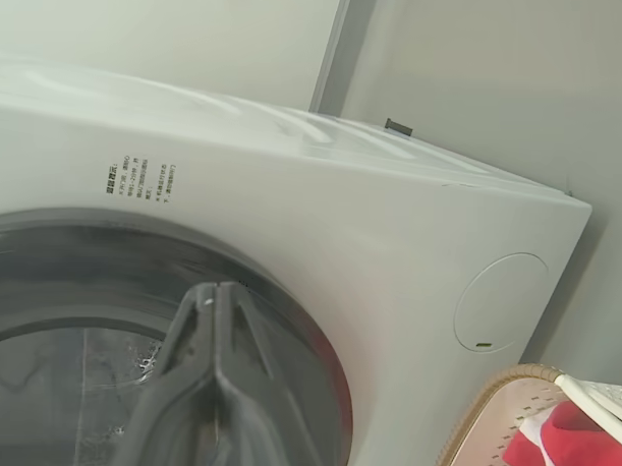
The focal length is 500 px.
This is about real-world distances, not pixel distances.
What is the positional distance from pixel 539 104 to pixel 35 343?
0.643 metres

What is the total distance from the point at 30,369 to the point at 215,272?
196 mm

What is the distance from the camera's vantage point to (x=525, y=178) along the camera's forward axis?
68.4 cm

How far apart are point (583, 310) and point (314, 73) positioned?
0.755 m

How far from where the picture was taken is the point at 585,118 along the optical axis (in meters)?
0.623

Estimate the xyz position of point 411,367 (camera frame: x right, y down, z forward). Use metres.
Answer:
(0.104, 0.142, 0.539)

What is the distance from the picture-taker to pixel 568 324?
0.583m

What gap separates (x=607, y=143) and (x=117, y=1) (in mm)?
827

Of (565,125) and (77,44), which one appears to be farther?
(77,44)

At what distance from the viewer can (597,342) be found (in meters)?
0.547

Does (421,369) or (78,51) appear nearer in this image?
(421,369)

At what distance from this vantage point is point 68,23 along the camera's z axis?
921 millimetres

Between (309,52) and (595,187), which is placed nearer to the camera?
(595,187)

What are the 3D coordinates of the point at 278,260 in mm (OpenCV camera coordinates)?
(-30, 24, 443)

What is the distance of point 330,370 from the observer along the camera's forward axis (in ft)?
1.495

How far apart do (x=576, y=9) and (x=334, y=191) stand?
42.8 cm

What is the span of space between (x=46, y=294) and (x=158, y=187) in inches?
4.64

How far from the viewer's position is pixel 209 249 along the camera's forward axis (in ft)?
1.225

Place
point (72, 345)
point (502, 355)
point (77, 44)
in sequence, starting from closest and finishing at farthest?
point (72, 345) < point (502, 355) < point (77, 44)

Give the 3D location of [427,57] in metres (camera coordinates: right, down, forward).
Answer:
(0.192, -0.297, 0.931)

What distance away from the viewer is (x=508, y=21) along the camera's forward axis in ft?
2.518

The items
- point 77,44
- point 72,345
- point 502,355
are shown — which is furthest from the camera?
point 77,44

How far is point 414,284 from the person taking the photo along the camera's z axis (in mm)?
506
